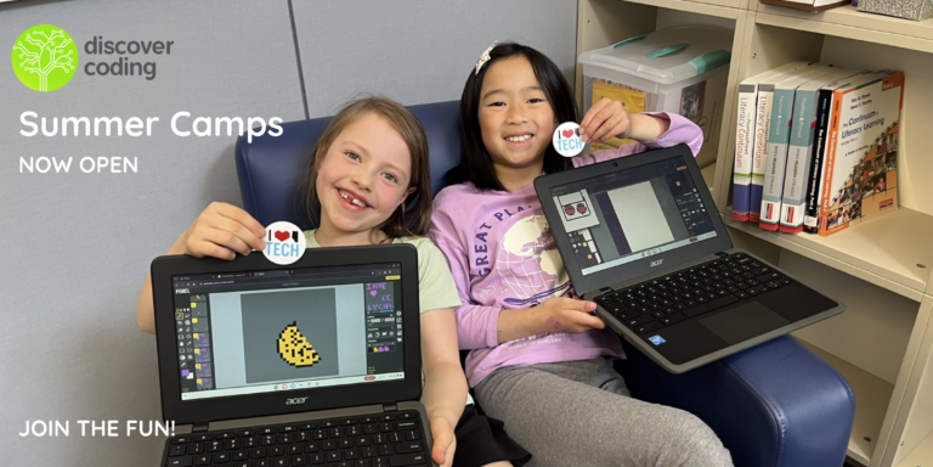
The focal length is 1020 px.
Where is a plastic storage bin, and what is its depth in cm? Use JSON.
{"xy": [665, 77], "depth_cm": 167.2}
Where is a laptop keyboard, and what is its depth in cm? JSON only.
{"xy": [691, 292], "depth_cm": 143.9}
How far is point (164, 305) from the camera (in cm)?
121.3
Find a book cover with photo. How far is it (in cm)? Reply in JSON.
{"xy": [861, 153], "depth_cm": 155.9}
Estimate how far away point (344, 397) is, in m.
1.265
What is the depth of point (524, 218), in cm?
155.3
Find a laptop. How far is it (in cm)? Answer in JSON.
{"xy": [668, 262], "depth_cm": 149.4}
